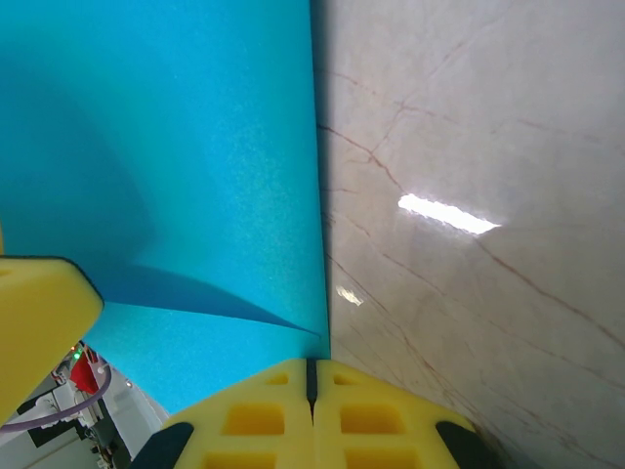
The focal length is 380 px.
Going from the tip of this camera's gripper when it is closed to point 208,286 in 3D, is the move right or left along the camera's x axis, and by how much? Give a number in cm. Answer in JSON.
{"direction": "left", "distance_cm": 2.7}

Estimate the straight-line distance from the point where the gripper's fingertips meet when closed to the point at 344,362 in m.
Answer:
0.012

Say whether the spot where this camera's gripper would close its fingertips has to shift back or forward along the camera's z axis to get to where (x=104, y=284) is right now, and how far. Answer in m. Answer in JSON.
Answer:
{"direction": "forward", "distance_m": 0.021}

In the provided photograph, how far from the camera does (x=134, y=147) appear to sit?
90 millimetres

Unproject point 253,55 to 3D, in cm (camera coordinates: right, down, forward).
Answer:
(-0.9, -3.0, 6.4)

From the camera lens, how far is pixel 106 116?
9.1 cm

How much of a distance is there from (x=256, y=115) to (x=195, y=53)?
0.053 ft

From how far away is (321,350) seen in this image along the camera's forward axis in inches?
3.44

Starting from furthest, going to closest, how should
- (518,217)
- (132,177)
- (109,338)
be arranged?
(109,338) > (132,177) > (518,217)

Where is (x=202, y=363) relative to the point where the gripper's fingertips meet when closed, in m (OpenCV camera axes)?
(-0.032, 0.002, 0.019)

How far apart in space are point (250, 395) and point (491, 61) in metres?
0.066

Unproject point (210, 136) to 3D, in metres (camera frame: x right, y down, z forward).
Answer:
(-0.019, -0.020, 0.076)

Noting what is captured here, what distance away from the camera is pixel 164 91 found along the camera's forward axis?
0.256 ft

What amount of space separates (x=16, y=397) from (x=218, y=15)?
0.082 meters

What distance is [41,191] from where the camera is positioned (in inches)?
4.35

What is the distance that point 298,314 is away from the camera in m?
0.086

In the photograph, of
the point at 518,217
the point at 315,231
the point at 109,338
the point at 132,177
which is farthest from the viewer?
the point at 109,338

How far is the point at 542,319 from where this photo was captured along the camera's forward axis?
0.048m

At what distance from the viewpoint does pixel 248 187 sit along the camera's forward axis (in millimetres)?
77

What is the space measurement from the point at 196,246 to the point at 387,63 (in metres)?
0.062

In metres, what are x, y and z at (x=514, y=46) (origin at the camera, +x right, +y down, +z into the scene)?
(0.022, -0.020, 0.040)

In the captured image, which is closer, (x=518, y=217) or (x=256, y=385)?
(x=518, y=217)

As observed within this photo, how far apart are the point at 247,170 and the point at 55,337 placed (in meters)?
0.054

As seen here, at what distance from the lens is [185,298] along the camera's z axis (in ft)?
0.337

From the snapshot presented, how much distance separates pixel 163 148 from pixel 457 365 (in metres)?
0.073

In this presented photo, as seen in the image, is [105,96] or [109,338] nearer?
[105,96]
